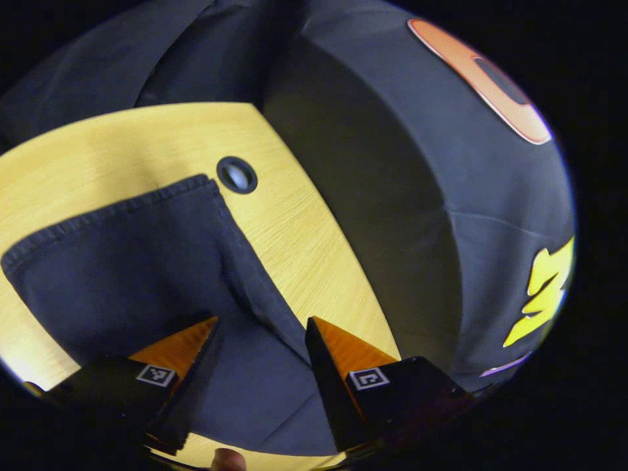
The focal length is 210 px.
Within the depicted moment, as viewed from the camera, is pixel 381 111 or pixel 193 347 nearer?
pixel 193 347

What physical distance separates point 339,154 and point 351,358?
298 millimetres

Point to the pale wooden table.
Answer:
(70, 157)

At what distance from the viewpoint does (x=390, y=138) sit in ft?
0.807

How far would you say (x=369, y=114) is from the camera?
9.37 inches

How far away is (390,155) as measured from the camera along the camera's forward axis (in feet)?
0.856

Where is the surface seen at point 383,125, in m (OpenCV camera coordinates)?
(0.103, -0.167, 0.240)

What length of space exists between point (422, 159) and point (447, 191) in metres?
0.063

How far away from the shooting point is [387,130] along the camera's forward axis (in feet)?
0.792

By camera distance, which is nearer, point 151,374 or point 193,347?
point 151,374

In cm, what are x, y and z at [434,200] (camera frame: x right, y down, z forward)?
(17.4, -5.6, 26.2)

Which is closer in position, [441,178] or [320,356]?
[320,356]

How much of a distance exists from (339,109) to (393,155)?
0.106 meters

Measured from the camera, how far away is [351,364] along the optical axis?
8.4 cm

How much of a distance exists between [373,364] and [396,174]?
10.52 inches

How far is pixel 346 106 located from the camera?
0.245m

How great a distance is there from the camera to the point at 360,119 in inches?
9.81

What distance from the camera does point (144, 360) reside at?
5.6cm
